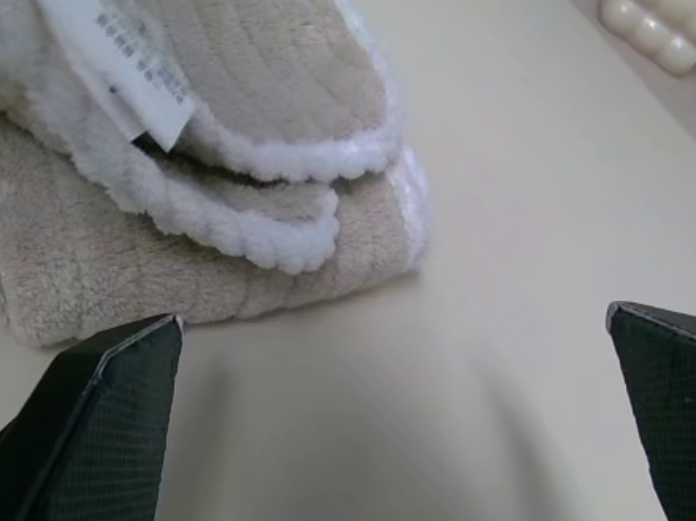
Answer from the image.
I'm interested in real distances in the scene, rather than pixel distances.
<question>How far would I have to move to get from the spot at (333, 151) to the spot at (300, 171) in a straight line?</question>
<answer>1.2cm</answer>
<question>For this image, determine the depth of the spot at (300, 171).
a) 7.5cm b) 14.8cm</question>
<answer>b) 14.8cm</answer>
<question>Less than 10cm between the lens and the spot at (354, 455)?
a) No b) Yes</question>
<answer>a) No</answer>
